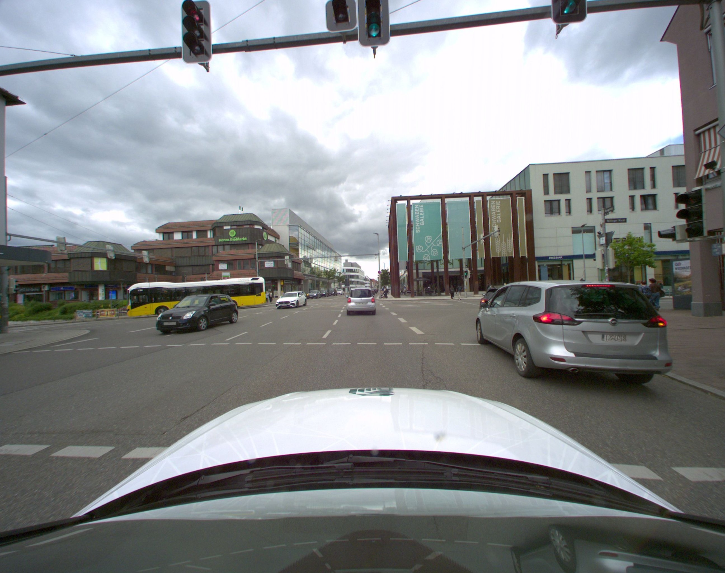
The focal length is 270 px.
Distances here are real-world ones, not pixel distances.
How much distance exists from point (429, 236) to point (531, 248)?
1263 cm

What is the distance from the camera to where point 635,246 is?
98.9 feet

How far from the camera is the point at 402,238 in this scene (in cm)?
3461

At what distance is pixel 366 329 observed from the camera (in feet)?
32.4

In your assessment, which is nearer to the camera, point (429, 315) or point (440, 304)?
point (429, 315)

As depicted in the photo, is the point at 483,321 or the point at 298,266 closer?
the point at 483,321

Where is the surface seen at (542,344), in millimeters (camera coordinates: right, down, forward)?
(2639, 890, 4097)

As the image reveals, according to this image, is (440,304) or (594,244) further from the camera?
(594,244)

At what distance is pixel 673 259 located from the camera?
14051 mm

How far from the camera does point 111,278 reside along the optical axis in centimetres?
3785

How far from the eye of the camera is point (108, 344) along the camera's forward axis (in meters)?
8.71

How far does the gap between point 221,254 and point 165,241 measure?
52.1ft

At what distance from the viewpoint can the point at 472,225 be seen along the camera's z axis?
1357 inches

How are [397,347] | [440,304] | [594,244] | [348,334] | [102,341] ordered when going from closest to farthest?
1. [397,347]
2. [348,334]
3. [102,341]
4. [440,304]
5. [594,244]

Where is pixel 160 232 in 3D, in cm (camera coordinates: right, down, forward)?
(-4023, -1005, 5264)

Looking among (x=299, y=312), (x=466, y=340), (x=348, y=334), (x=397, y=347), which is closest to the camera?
(x=397, y=347)

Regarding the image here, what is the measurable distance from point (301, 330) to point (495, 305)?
253 inches

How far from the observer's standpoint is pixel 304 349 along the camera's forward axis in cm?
668

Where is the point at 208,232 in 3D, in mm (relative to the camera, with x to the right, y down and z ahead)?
(-30708, -9964, 52345)

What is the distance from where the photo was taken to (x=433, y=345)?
6.89 m

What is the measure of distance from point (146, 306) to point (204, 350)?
24.4 m

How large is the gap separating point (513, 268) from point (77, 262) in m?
59.6

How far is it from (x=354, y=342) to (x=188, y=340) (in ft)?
17.7
